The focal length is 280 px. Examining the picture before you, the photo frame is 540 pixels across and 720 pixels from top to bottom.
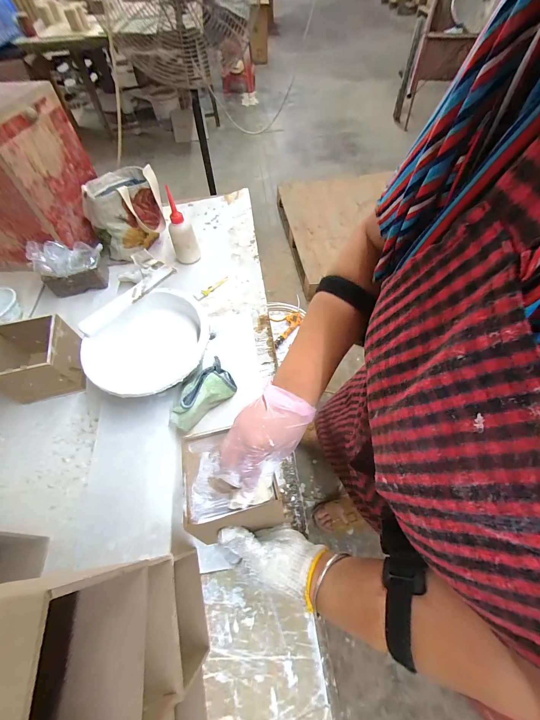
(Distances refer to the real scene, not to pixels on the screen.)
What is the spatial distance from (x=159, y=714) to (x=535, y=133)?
0.471 m

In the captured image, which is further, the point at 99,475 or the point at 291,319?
the point at 291,319

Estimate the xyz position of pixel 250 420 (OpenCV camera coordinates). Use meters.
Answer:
(-0.022, 0.065, 0.305)

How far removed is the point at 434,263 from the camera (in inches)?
7.25

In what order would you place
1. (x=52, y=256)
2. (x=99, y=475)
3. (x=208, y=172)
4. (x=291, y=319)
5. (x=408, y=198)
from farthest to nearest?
(x=208, y=172) > (x=291, y=319) > (x=52, y=256) > (x=99, y=475) > (x=408, y=198)

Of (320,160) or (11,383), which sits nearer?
(11,383)

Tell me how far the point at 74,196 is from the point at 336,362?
29.98 inches

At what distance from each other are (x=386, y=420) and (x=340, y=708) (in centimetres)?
108.0

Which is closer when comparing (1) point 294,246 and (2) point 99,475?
(2) point 99,475

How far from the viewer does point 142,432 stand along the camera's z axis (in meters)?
0.490

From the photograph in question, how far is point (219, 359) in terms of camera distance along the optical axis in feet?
1.847

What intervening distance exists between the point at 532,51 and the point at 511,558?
9.30 inches

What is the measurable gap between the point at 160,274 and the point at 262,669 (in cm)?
62.3

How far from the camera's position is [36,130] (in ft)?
1.889

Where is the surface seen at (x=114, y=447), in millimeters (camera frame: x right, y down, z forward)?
(-260, 146, 473)

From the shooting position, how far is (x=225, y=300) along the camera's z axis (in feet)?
2.158

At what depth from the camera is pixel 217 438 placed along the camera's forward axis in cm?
38.3

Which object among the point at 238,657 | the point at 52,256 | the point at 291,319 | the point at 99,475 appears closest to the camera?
the point at 238,657

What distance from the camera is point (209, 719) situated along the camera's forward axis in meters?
0.328

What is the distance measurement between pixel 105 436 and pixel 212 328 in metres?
0.278

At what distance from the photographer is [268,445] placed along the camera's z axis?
0.292 m

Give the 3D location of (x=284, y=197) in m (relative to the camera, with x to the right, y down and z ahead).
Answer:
(0.094, -1.042, 1.820)

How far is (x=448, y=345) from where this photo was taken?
0.162 metres
